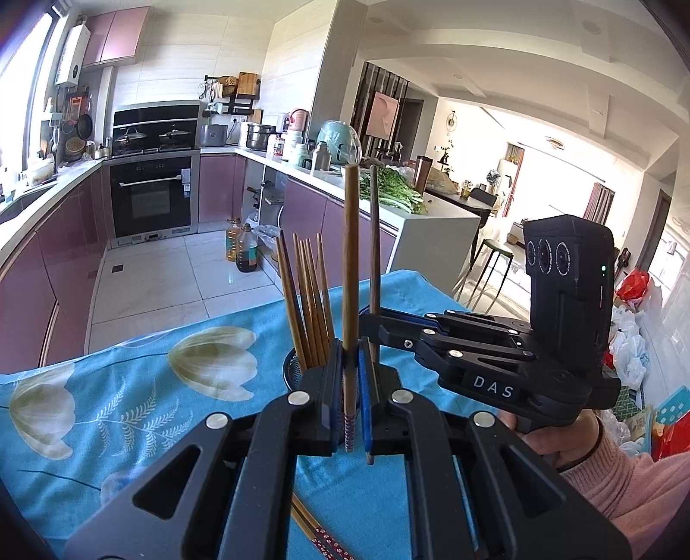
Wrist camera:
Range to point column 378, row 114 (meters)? 3.165 meters
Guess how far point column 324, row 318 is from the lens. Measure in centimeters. 26.1 centimeters
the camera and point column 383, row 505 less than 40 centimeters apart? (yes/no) yes
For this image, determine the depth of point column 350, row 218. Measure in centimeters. 10.6 centimeters
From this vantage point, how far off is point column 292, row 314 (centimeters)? 24.3 centimeters
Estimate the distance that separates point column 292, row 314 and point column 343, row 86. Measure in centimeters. 194.5 centimeters
